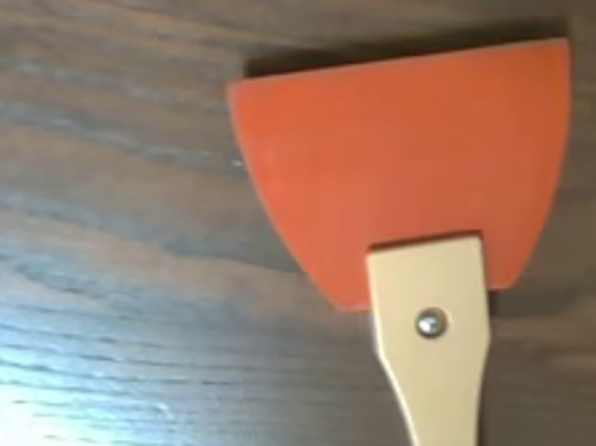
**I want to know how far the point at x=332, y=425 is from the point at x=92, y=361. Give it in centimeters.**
7.7 cm

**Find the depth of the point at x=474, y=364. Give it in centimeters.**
26.9 cm

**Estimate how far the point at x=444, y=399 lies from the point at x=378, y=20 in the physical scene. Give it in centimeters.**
11.8 cm

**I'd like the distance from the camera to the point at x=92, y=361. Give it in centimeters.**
26.5 cm

